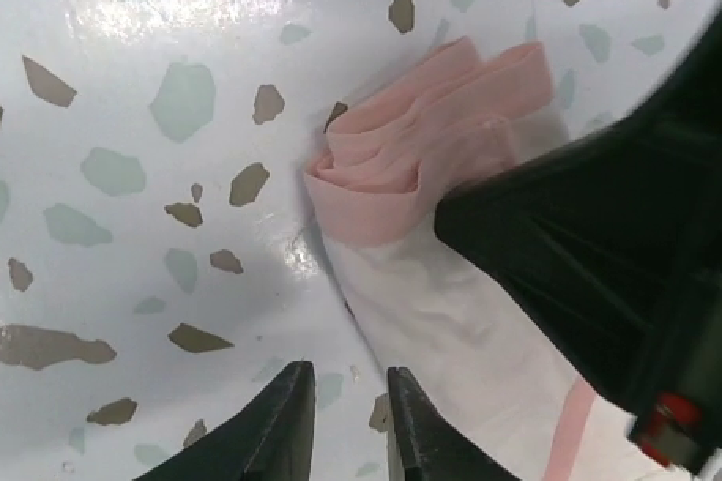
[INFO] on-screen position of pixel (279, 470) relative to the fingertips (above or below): below
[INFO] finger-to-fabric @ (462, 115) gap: 3.3 inches
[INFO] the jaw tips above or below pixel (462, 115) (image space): below
